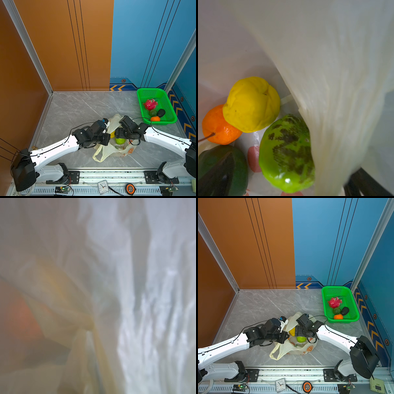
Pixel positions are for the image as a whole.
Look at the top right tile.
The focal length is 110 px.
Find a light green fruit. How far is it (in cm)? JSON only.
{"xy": [285, 153], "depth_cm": 8.9}
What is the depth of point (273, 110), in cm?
14.2
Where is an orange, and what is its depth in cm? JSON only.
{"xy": [217, 125], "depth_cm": 16.3}
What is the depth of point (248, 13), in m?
0.185
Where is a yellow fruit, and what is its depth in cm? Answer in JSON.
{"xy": [251, 103], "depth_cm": 12.5}
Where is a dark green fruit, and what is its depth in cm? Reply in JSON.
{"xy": [208, 161], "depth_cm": 16.2}
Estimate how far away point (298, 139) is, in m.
0.097
